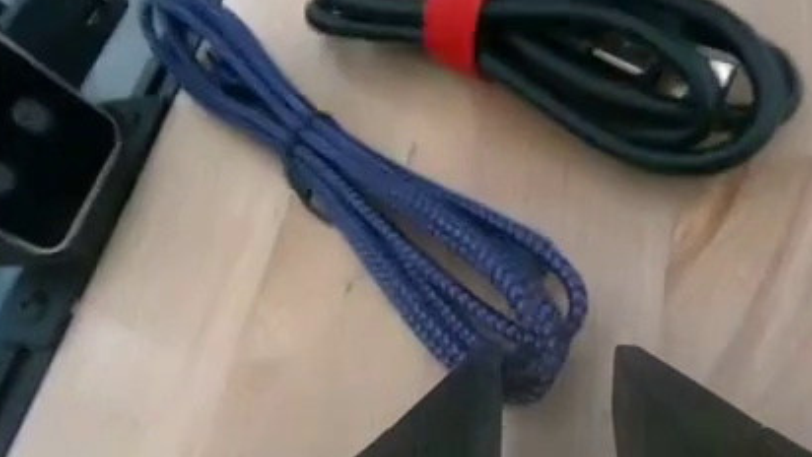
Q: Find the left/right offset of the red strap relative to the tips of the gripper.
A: 1.8 centimetres left.
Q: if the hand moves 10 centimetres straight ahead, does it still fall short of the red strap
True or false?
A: False.
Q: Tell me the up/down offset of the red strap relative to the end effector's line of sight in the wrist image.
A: 6.0 centimetres up.
